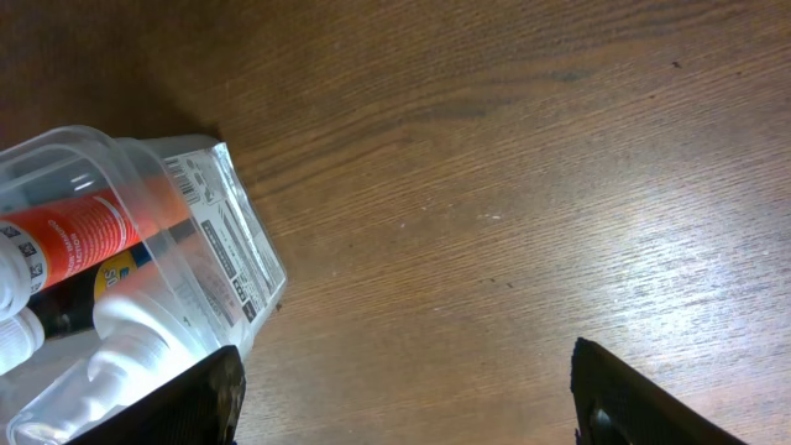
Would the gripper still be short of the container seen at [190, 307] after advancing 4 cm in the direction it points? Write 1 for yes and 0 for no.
1

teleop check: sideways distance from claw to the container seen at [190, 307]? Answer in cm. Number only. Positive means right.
-8.6

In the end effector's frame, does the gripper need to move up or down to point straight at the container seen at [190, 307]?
down

